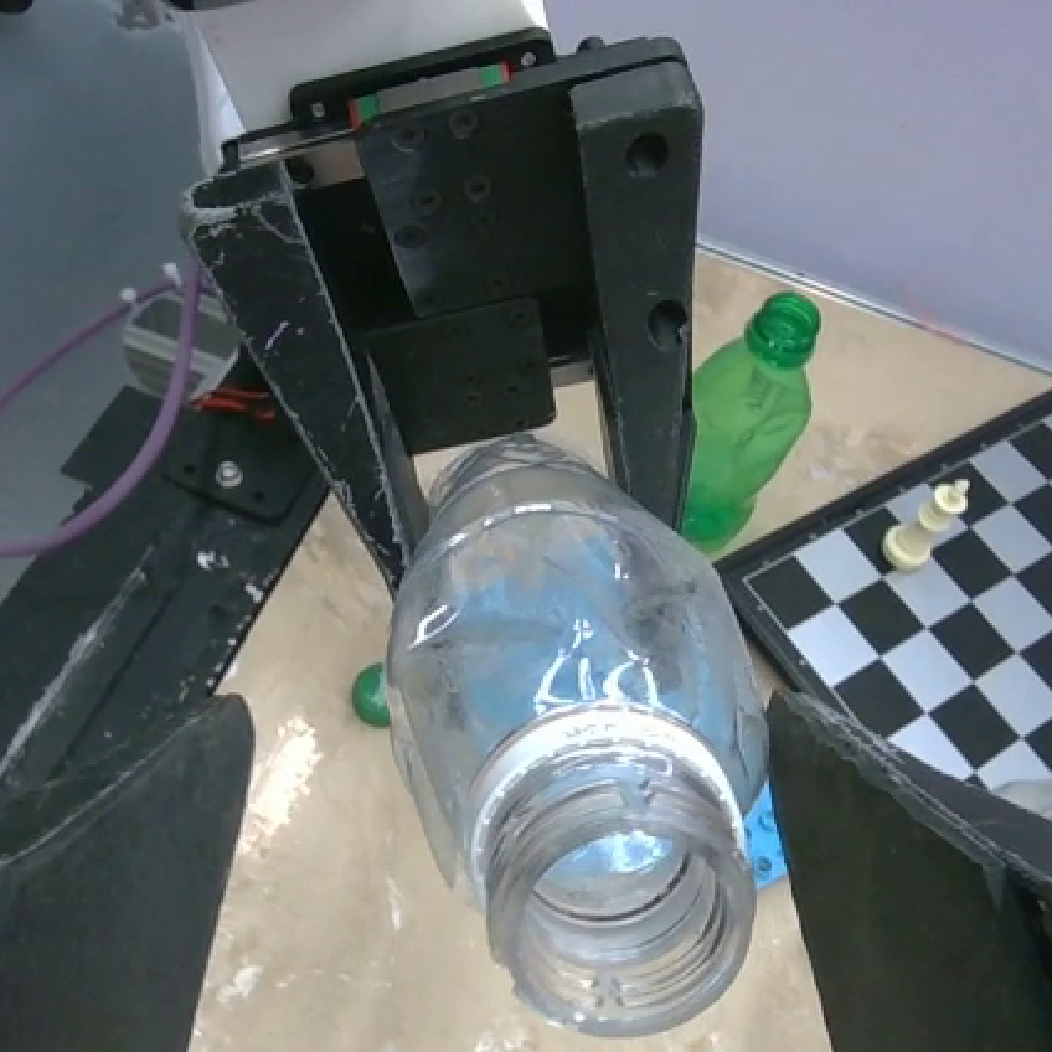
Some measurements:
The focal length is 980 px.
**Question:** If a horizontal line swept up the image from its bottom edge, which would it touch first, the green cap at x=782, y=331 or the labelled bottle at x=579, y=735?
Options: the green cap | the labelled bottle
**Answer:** the labelled bottle

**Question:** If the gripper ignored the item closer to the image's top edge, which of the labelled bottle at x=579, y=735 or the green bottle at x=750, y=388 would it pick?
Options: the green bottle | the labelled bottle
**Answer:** the labelled bottle

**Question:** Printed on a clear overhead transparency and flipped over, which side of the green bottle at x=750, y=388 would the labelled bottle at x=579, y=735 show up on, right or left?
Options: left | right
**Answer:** right

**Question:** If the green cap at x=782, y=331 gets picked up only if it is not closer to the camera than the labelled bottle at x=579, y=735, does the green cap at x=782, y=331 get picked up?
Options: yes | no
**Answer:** yes

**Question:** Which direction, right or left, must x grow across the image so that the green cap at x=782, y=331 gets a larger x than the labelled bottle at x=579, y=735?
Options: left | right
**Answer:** right

